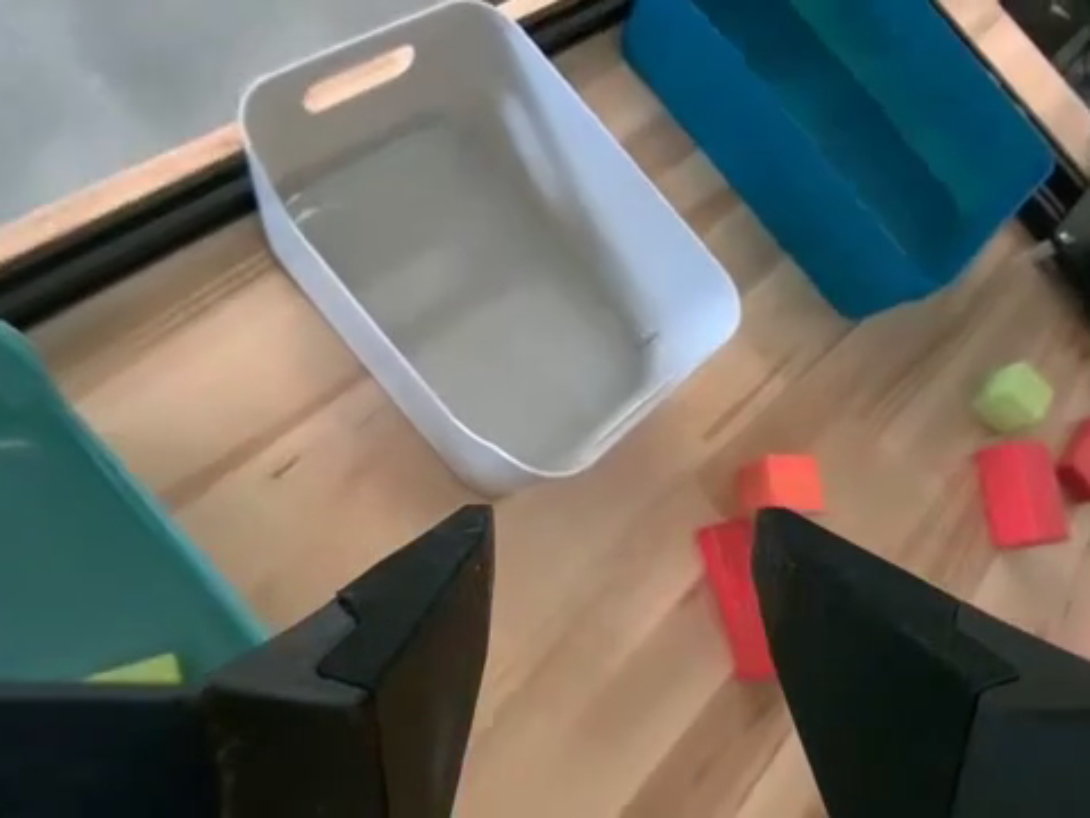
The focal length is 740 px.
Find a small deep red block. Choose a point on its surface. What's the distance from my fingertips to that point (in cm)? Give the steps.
Where the fingertips would meet: pixel (638, 544), depth ≈ 11.0 cm
Small deep red block: pixel (1016, 485), depth ≈ 43.7 cm
Ahead = object depth - fingertip depth = 43.7 - 11.0 = 32.7 cm
Right of the fingertips ≈ 25.7 cm
Down from the fingertips ≈ 2.2 cm
Straight-line distance = sqrt(ahead^2 + right^2 + down^2) = sqrt(32.7^2 + 25.7^2 + 2.2^2) = 41.6 cm
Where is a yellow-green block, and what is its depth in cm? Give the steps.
Position in the image: (1016, 394)
Opposite edges: (988, 425), (1039, 374)
Apparent size = sqrt((1039 - 988)^2 + (425 - 374)^2) = 72 px
True size ≈ 4.3 cm
Depth = focal length * true size / apparent size = 740 * 4.3 / 72 = 44.2 cm
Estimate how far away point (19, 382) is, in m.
0.247
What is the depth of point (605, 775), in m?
0.321
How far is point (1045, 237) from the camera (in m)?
0.550
